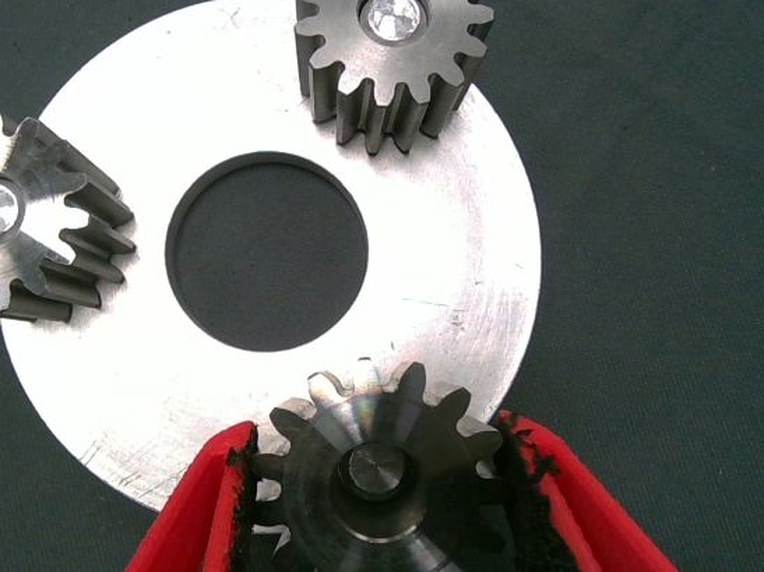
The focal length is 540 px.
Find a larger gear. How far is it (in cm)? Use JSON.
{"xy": [384, 493], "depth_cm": 9.2}
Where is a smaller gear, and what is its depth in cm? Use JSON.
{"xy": [11, 218], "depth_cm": 11.2}
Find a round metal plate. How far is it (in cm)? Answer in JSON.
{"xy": [130, 382], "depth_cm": 13.4}
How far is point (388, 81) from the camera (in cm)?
11.4
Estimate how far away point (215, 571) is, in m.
0.064
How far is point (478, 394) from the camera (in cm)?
13.5
